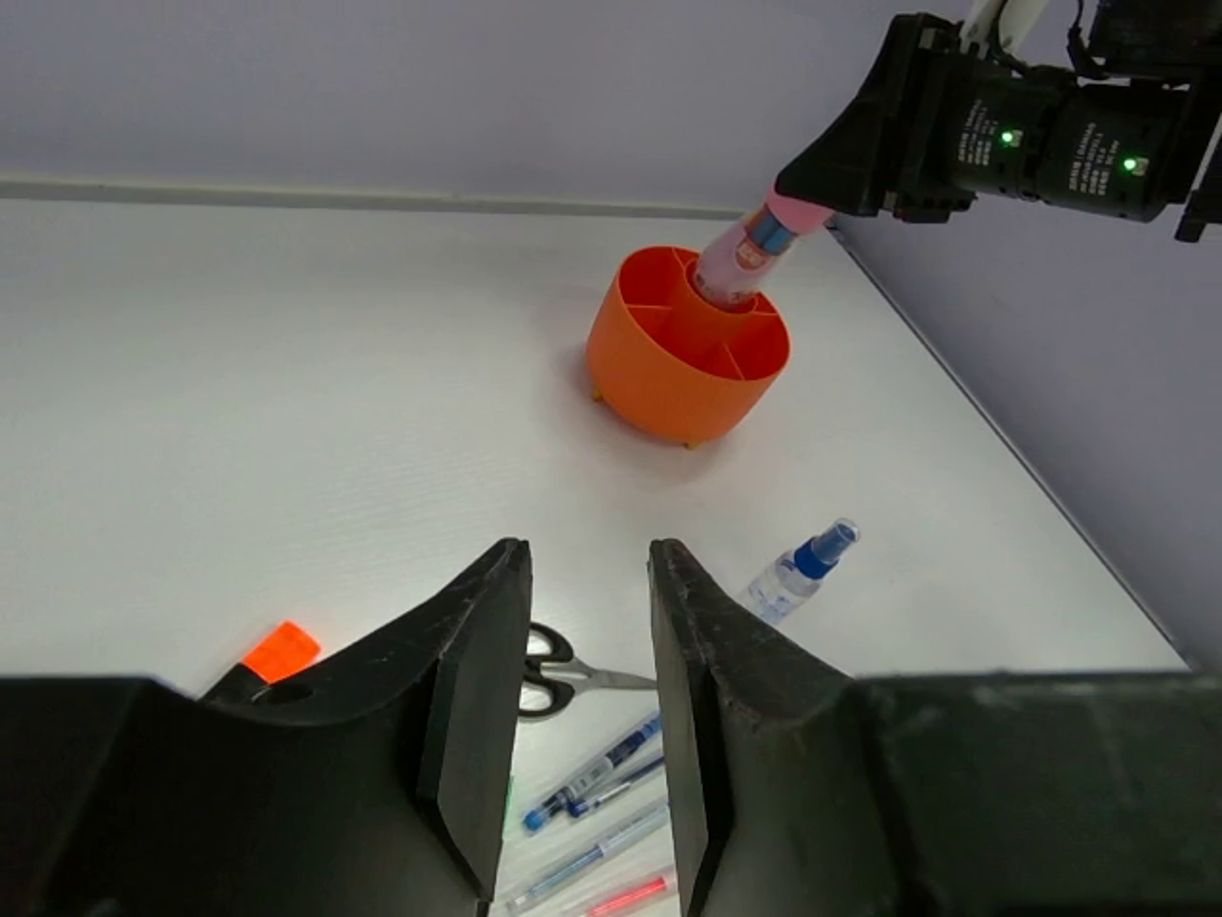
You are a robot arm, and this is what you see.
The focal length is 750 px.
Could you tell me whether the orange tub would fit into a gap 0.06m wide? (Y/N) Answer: N
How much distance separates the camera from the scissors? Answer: About 0.453m
